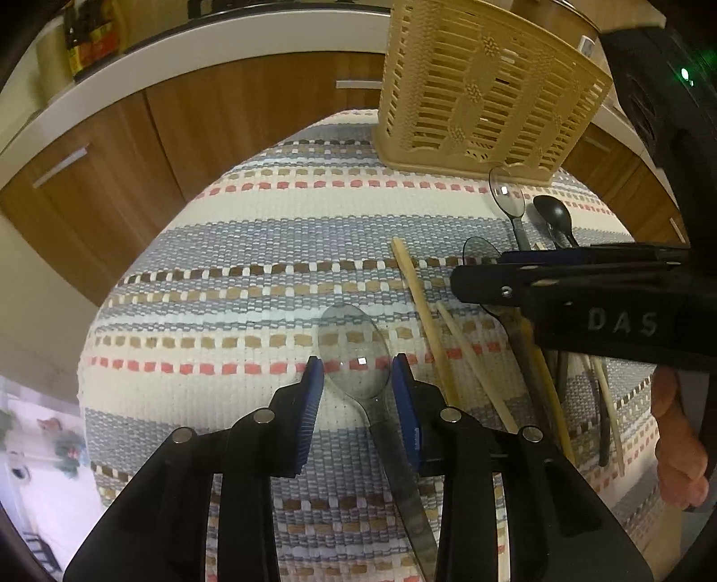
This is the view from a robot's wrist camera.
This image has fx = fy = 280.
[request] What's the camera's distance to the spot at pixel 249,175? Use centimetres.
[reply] 18.1 centimetres or so.
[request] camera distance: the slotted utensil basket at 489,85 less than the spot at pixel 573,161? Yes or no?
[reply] yes
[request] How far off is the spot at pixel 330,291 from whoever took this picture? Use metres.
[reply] It's 0.149 metres away.
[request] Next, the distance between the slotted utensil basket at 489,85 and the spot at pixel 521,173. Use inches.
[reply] Just about 4.1 inches.
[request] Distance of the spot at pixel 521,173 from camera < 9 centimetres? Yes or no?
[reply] no
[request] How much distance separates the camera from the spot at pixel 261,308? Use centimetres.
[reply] About 14.2 centimetres.
